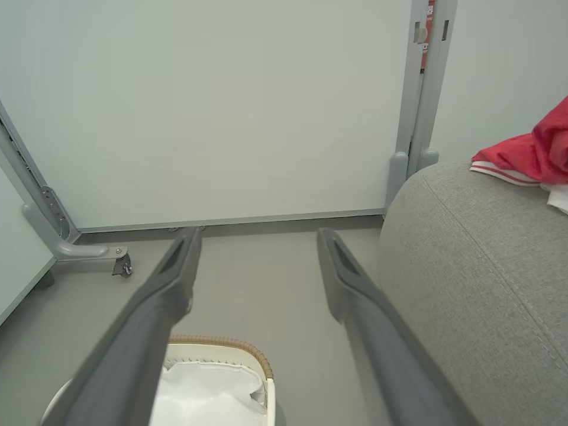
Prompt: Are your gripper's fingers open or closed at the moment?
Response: Open

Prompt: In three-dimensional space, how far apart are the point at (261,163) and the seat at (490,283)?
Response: about 53.9 centimetres

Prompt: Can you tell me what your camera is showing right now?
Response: Two gripper fingers point over a grey floor towards white panels in grey frames, with a white-lined container below and a grey upholstered piece of furniture on the right with red and white fabric on it.

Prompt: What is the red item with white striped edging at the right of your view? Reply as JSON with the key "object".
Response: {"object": "piece of fabric, possibly clothing"}

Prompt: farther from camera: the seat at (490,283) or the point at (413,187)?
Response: the point at (413,187)

